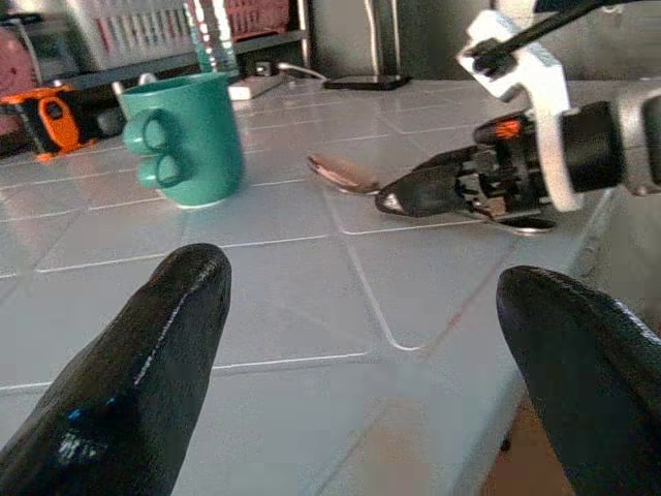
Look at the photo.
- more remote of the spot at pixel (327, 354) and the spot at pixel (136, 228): the spot at pixel (136, 228)
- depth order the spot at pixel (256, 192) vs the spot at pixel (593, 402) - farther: the spot at pixel (256, 192)
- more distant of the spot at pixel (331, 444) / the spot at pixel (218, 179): the spot at pixel (218, 179)
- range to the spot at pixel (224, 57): 798 mm
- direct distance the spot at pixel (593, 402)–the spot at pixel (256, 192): 315 mm
